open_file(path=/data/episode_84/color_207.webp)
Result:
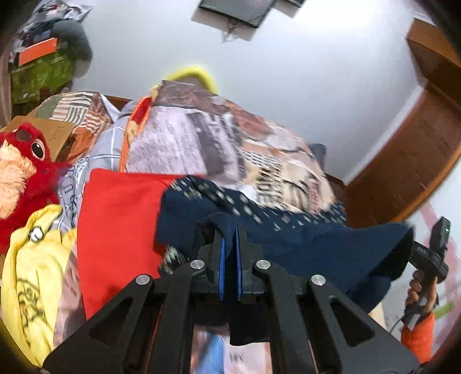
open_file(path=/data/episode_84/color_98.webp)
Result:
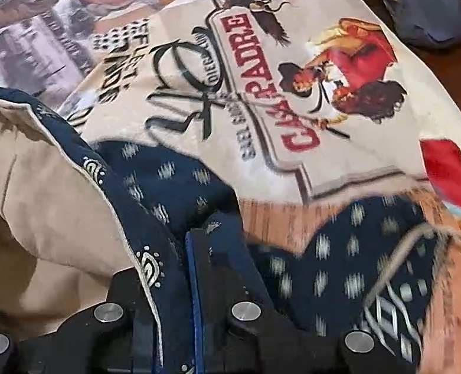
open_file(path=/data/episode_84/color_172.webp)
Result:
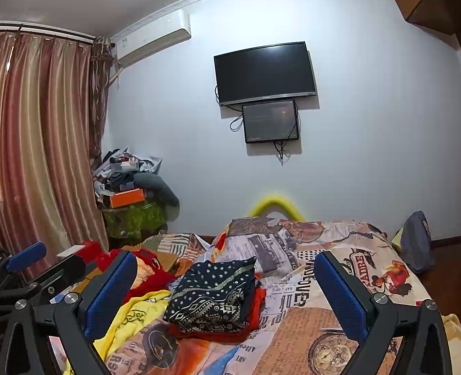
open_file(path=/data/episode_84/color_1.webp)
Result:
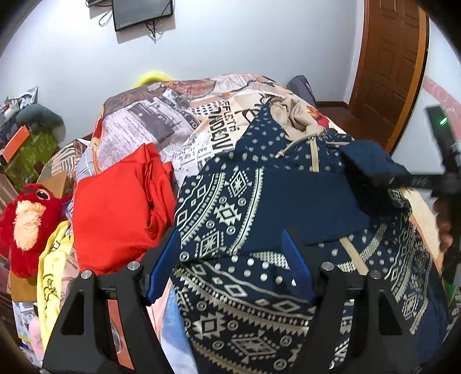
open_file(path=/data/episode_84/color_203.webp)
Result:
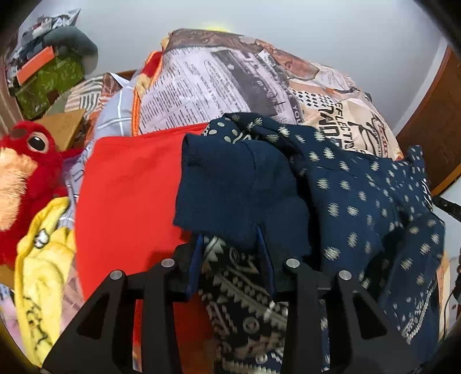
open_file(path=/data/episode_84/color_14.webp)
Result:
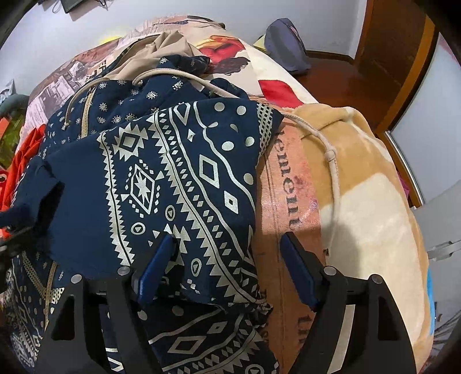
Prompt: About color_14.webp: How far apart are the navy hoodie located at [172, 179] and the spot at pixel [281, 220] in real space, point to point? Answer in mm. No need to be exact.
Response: ~81 mm

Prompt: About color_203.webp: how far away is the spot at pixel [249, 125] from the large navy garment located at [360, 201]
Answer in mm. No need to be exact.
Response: ~132 mm

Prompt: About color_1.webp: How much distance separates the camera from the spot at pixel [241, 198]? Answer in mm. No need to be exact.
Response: ~260 mm

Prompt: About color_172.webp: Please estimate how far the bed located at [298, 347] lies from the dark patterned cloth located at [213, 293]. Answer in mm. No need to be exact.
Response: ~245 mm

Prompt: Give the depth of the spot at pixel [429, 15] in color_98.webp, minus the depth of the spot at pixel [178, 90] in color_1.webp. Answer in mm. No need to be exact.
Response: 504 mm

